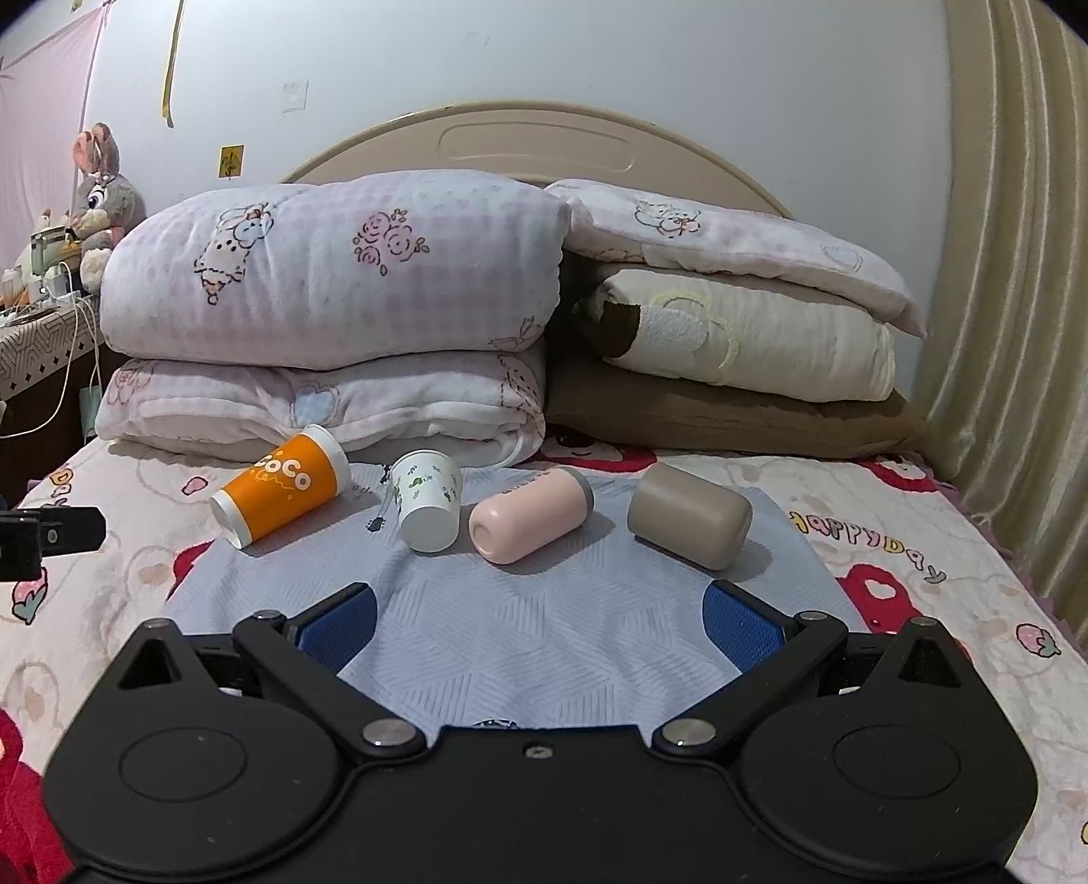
Q: For the pink tumbler to have a smaller x coordinate than the orange CoCo cup seen at [307, 470], which way must the x-axis increase across the image: right or left?
A: left
Q: In the camera's view, should the gripper head left or right to get from the pink tumbler to the orange CoCo cup seen at [307, 470]?
A: left
